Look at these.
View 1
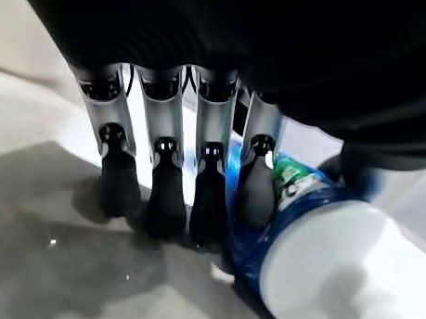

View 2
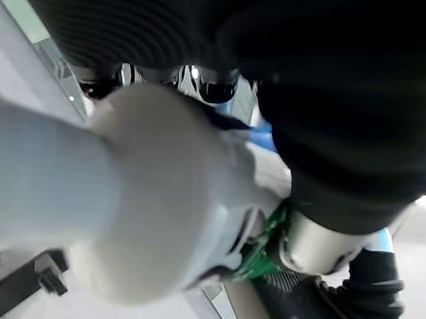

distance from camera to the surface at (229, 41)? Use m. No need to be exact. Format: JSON {"value_m": 0.06}
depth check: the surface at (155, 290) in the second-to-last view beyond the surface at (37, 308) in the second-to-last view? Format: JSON {"value": true}
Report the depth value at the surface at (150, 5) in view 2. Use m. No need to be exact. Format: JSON {"value_m": 0.06}
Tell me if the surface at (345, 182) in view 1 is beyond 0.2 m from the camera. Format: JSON {"value": false}
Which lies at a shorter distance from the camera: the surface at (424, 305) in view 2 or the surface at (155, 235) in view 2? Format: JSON {"value": "surface at (155, 235) in view 2"}
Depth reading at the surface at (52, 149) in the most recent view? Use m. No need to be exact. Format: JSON {"value_m": 0.06}
